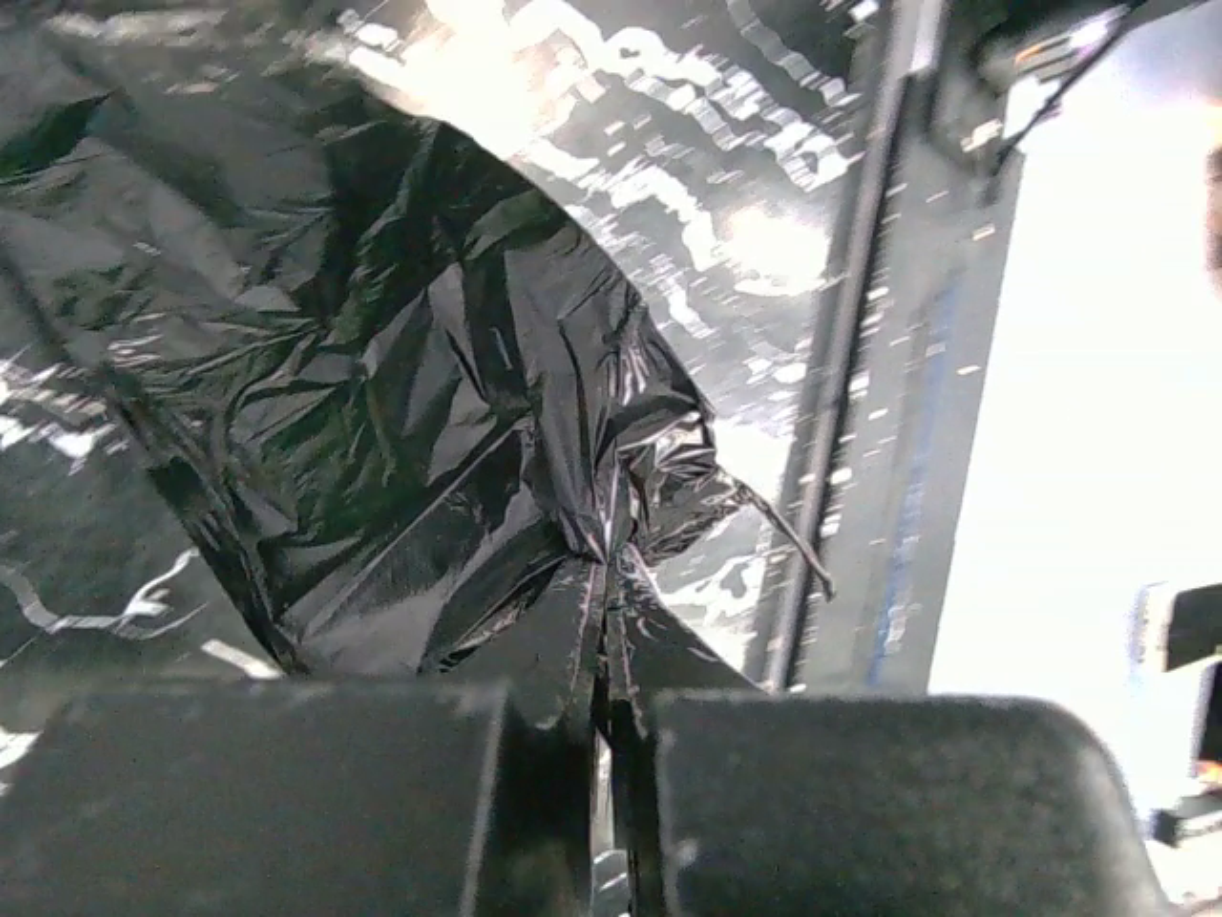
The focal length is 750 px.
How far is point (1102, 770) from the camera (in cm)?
3.1
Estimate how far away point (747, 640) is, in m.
0.369
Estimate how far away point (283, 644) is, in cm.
15.3
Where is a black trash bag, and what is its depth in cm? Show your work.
Location: (401, 400)
Edge pixels: (133, 439), (512, 170)
Size in pixels = sqrt((512 - 133)**2 + (439 - 170)**2) = 465 px
Actual size ~ 11.1 cm
Distance = focal length * actual size / size in pixels = 750 * 11.1 / 465 = 17.9 cm
